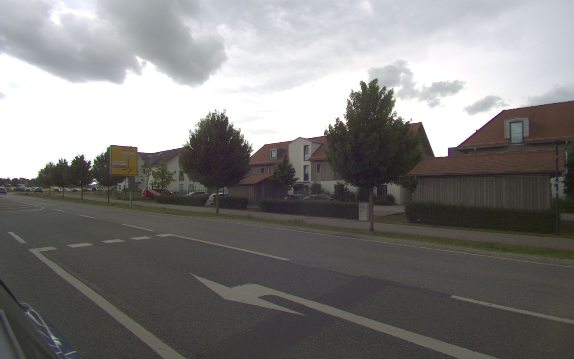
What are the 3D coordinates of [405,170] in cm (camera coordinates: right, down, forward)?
(500, -32, 1212)

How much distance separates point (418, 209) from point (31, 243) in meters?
17.5

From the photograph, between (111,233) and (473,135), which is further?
(473,135)

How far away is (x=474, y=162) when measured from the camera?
59.0ft

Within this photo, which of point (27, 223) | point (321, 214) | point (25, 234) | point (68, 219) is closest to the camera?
point (25, 234)

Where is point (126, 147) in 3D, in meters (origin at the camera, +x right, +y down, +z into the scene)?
(-16.03, -3.08, 30.73)

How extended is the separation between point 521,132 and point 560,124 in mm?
2905

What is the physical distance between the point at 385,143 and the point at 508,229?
870 centimetres

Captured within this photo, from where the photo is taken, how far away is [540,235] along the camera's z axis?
526 inches

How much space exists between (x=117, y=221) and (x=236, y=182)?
8.95 m

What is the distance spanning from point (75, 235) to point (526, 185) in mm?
19679

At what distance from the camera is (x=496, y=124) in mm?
30606

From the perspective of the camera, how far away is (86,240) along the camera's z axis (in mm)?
8279

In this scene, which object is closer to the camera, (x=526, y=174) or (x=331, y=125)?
(x=331, y=125)

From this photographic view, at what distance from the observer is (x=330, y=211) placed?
71.1ft

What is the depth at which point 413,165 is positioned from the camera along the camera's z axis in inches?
506

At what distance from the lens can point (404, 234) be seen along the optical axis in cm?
1422

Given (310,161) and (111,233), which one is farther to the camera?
(310,161)

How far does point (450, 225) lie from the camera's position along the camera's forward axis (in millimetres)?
16681

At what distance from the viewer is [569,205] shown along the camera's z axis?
23.1 meters

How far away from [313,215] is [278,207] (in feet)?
11.8

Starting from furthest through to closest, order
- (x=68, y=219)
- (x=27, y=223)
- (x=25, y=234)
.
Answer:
(x=68, y=219) → (x=27, y=223) → (x=25, y=234)

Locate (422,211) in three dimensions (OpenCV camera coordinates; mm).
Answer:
(8202, 1873, 17443)
